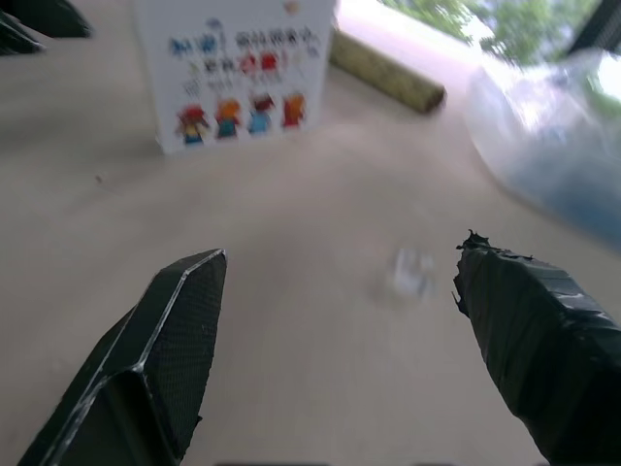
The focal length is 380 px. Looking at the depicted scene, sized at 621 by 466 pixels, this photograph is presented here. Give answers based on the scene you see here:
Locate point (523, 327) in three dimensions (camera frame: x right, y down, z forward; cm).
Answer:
(4.4, 1.9, 7.5)

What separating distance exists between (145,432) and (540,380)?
7.1 cm

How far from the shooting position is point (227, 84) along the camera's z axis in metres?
0.376

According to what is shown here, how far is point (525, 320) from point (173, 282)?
7.0 centimetres

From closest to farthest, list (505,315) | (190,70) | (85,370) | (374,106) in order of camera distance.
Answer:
1. (85,370)
2. (505,315)
3. (190,70)
4. (374,106)

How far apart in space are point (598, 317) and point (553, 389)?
1.5cm

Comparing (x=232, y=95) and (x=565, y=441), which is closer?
(x=565, y=441)

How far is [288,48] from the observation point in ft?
1.237

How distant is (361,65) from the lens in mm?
510

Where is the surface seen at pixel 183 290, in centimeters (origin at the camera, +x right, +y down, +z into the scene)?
(-2.3, 1.2, 7.5)

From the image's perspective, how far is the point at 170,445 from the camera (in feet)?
0.216

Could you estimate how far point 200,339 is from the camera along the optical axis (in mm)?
79

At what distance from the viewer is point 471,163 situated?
43.2cm

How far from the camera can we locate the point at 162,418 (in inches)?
2.51

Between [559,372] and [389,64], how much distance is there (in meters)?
0.495

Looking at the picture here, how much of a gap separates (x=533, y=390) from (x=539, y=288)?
19 mm

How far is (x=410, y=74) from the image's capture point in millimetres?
491

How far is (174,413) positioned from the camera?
67mm

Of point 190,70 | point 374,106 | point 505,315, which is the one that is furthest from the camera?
point 374,106

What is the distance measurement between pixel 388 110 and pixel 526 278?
448mm

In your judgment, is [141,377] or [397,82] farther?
[397,82]

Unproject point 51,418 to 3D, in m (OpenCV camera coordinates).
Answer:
(-0.036, 0.028, 0.055)
